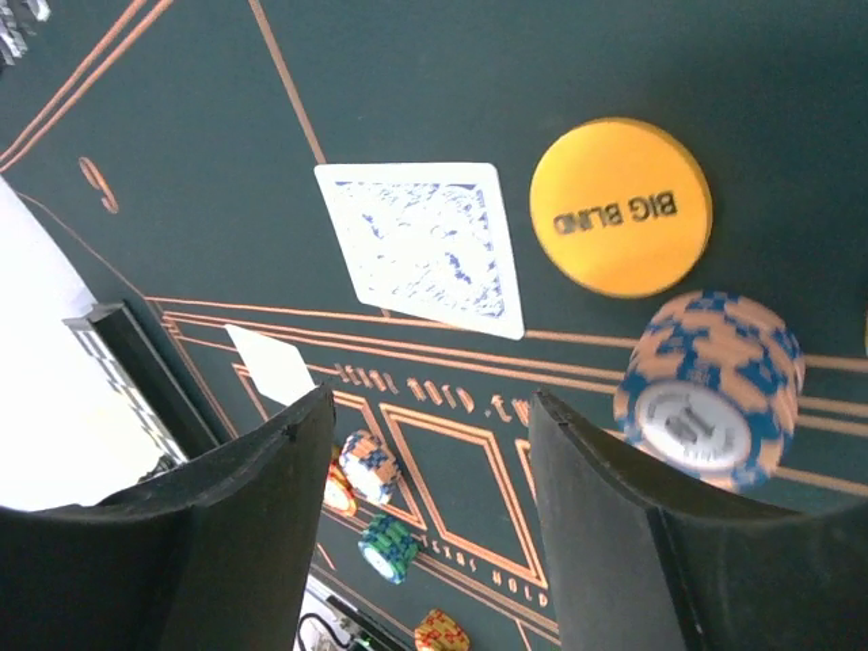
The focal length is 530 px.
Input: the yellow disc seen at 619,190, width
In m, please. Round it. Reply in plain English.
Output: I'd say 0.05 meters.
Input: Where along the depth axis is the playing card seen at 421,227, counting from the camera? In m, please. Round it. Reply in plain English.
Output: Close to 0.19 meters.
